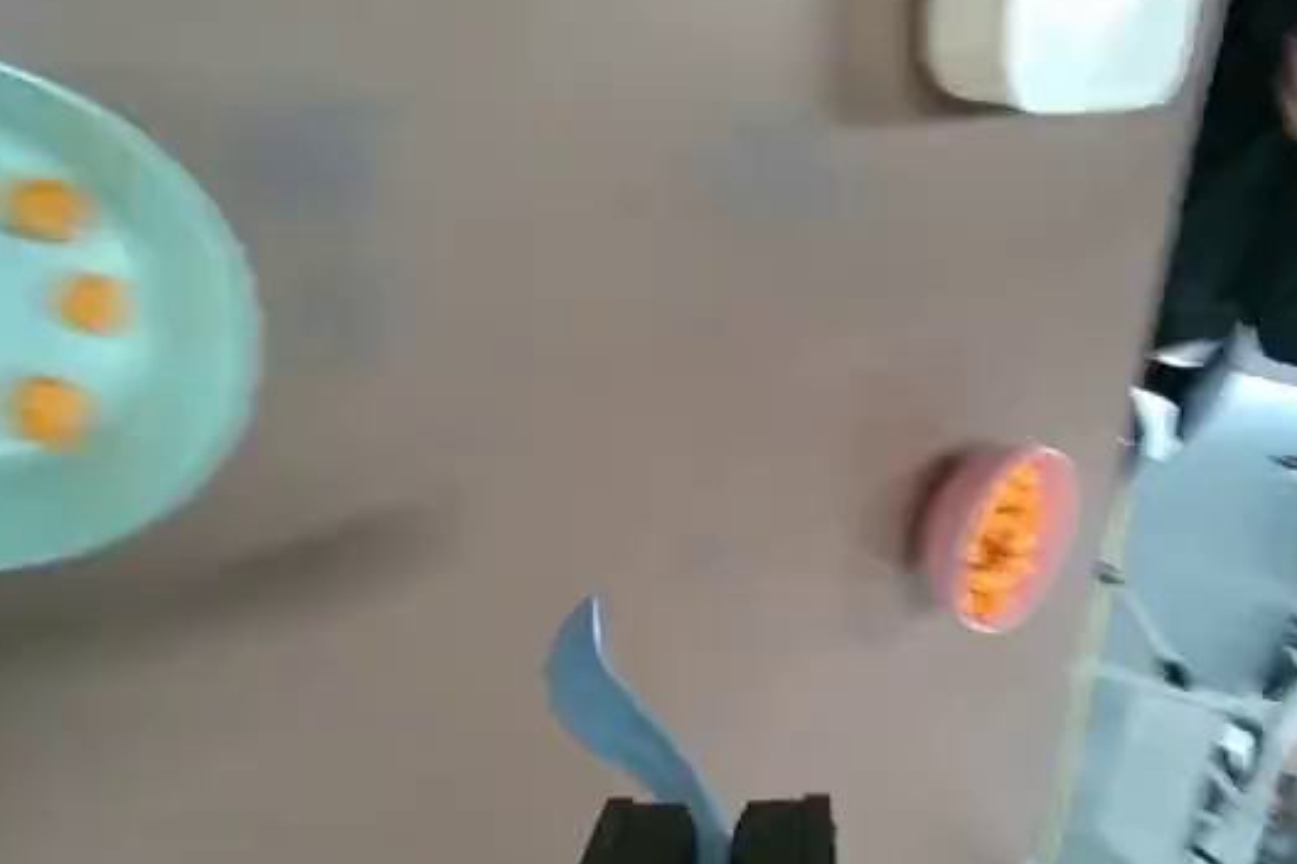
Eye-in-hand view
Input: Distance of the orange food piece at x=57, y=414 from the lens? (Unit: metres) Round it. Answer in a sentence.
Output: The camera sees the orange food piece at x=57, y=414 at a depth of 0.27 m.
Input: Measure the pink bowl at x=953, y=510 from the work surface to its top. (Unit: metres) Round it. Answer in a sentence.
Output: In this pose, the height of the pink bowl at x=953, y=510 is 0.06 m.
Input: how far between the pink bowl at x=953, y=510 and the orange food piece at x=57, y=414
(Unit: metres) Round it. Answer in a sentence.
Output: The actual distance between the pink bowl at x=953, y=510 and the orange food piece at x=57, y=414 is close to 0.48 m.
